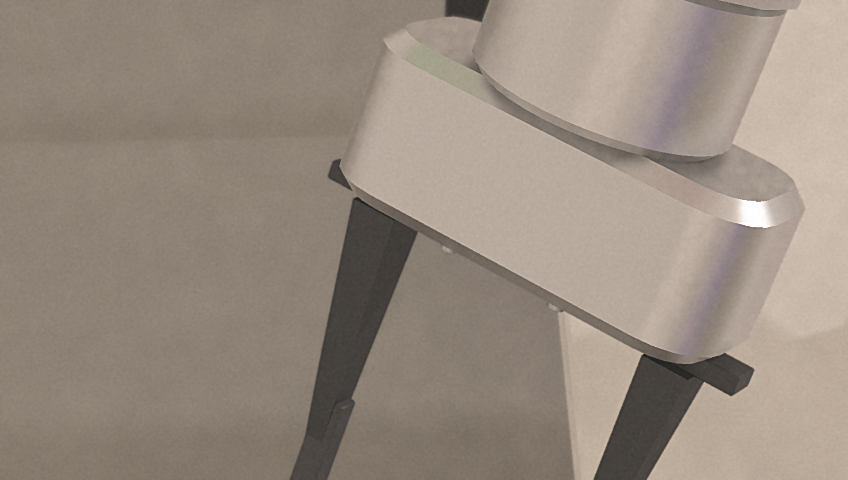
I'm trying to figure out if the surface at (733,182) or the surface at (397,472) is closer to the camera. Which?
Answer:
The surface at (733,182)
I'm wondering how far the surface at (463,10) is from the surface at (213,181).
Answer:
About 0.9 feet
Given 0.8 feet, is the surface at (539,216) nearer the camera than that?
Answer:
No
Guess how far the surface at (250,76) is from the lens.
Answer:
About 7.0 feet
